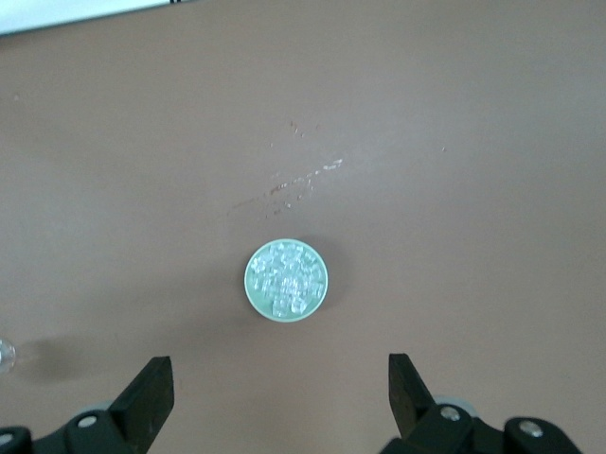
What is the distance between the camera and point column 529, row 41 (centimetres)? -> about 61.8 cm
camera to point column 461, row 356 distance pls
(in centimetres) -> about 65.5 cm
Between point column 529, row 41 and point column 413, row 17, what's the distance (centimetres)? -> about 20.3 cm
